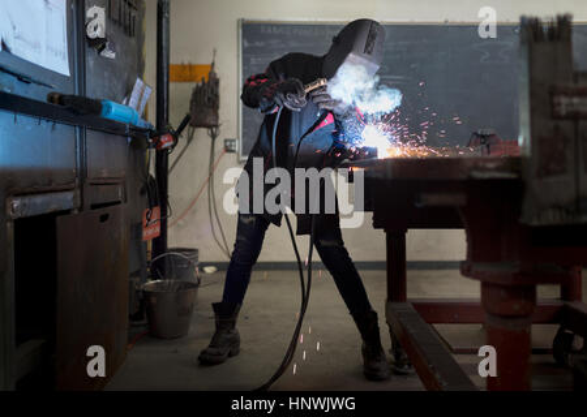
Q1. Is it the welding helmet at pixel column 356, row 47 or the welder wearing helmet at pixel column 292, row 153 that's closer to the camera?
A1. The welding helmet, by the look of it.

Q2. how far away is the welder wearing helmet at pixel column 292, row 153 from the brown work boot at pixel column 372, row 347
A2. 99 cm

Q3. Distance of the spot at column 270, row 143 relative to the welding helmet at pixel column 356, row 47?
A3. Looks like 69 cm.

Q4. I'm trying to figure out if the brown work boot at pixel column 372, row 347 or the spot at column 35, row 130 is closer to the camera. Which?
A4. I'd say the spot at column 35, row 130.

